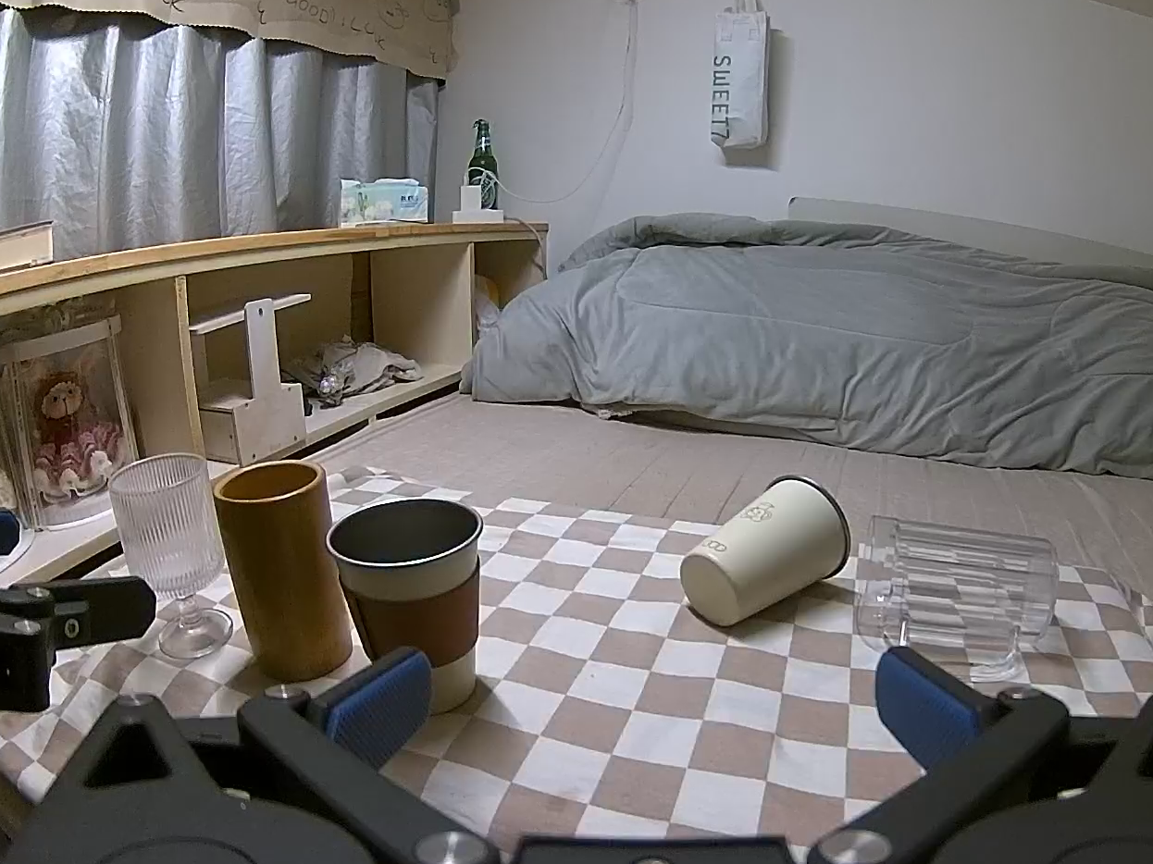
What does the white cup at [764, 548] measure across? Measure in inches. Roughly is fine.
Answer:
3
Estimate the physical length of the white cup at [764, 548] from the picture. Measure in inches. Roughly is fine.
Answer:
5
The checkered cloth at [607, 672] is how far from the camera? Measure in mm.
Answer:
401
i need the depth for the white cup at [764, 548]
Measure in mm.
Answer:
446
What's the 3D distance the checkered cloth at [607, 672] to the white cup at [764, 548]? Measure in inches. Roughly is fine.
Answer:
5
